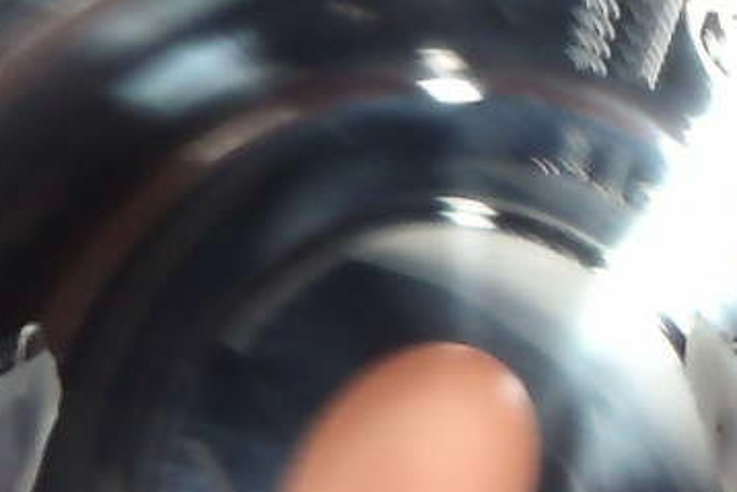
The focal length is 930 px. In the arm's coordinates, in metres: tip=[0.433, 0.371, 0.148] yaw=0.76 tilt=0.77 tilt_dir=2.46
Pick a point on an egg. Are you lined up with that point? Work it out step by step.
Egg: pixel (412, 476)
Where the gripper would land if lowered straight down: (401, 392)
Offset right in the picture ≈ 0.002 m
Offset up in the picture ≈ -0.014 m
Picture right, in the arm's axes = (cos(yaw), sin(yaw)) = (cos(0.76), sin(0.76)) = (0.725, 0.689)
Picture up, in the arm's axes = (-sin(yaw), cos(yaw)) = (-0.689, 0.725)
Move = offset right × picture right + offset up × picture up = 0.002 × (0.725, 0.689) + (-0.014) × (-0.689, 0.725) = (0.011, -0.009) m
Target = tip + move = (0.433, 0.371) + (0.011, -0.009) = (0.444, 0.362) m
Distance to move = √(0.011² + (-0.009)²) = 0.014 m
Lined up (within 0.02 m)? 0.014 < 0.02, so yes
